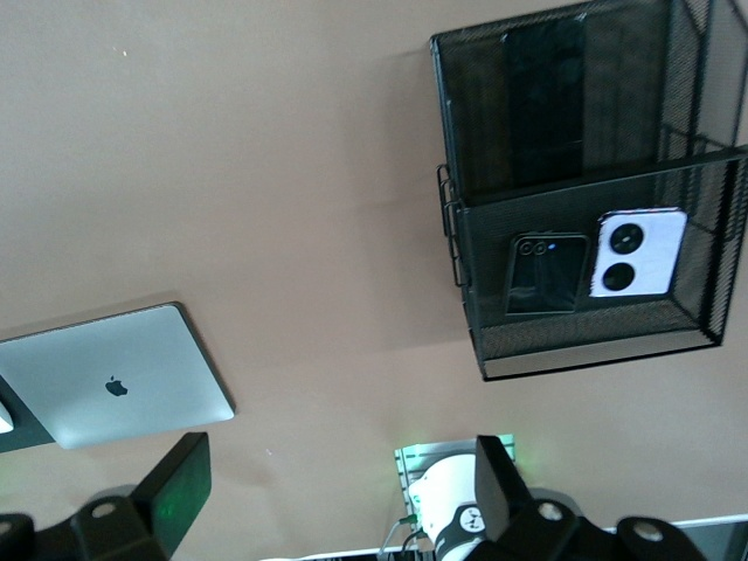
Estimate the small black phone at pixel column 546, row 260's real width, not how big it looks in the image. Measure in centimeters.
7.2
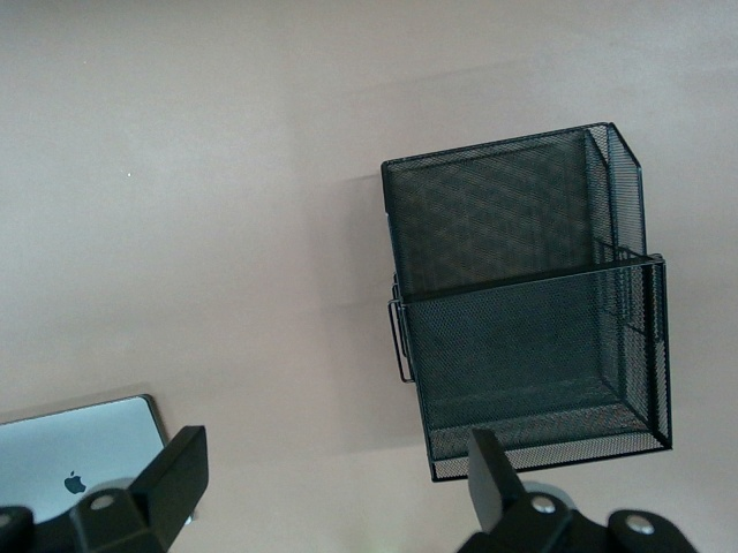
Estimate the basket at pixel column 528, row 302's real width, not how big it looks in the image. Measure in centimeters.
26.0
